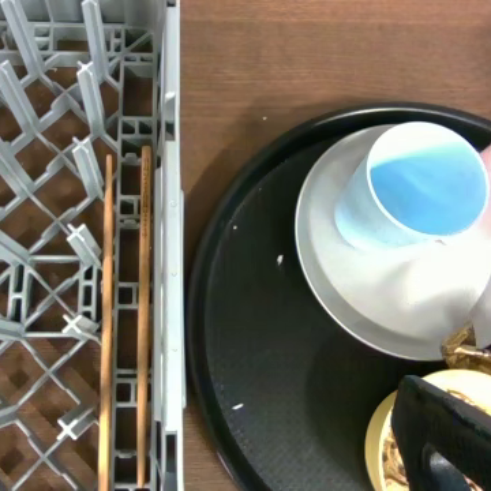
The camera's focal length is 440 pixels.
With the camera turning rightward, would whatever is at the centre of the current view leave the shot earlier or later than the pale round plate at pixel x=403, y=293?
Answer: earlier
From the camera's view, to sweep the blue cup away from the gripper, do you sweep to the left?
Answer: no
If the image were rotated by two quarter turns, would the blue cup sit on the left or right?
Answer: left
